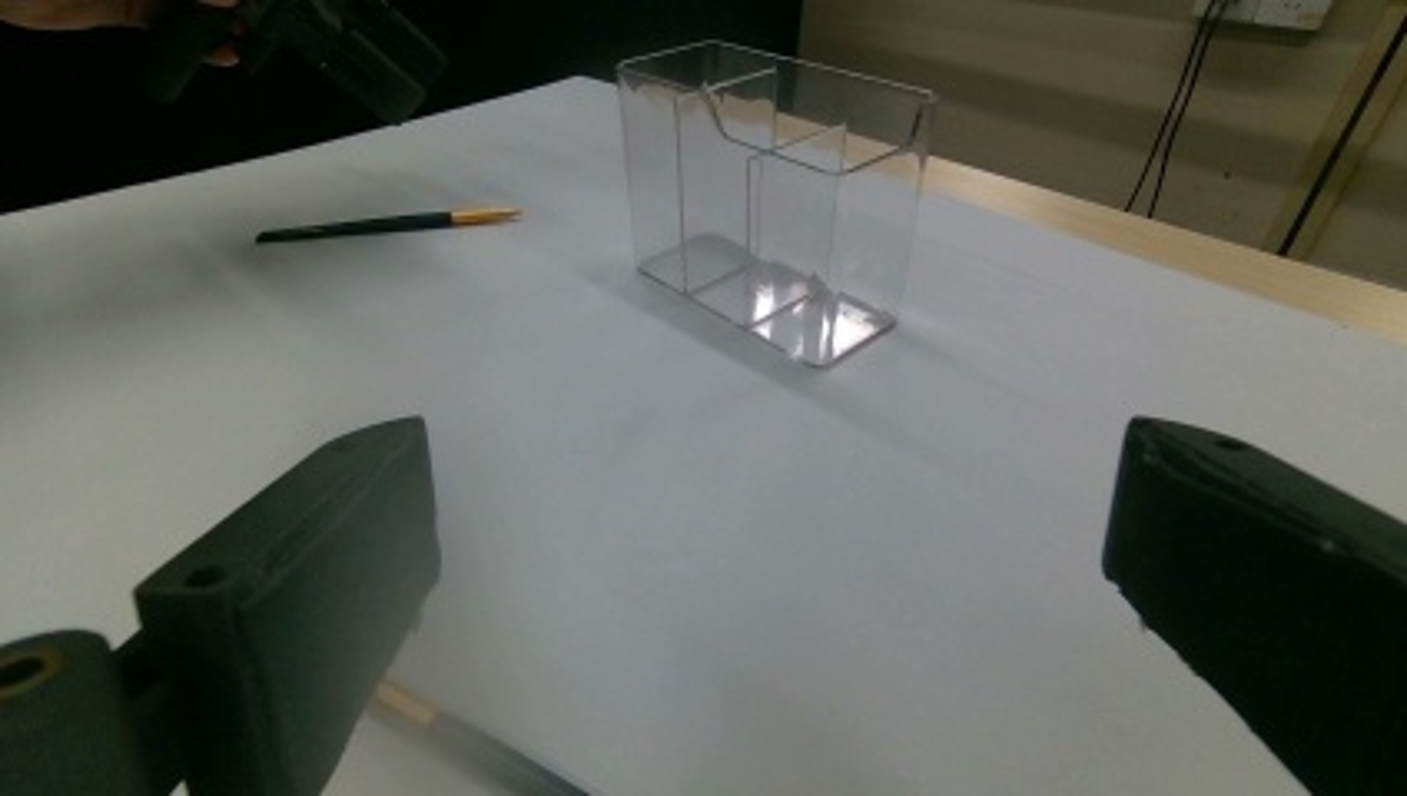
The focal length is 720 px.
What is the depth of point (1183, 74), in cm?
120.4
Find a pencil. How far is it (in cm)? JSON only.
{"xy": [472, 217], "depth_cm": 41.8}
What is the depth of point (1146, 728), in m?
0.181
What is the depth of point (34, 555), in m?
0.235
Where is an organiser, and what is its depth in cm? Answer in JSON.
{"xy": [814, 266], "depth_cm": 27.4}
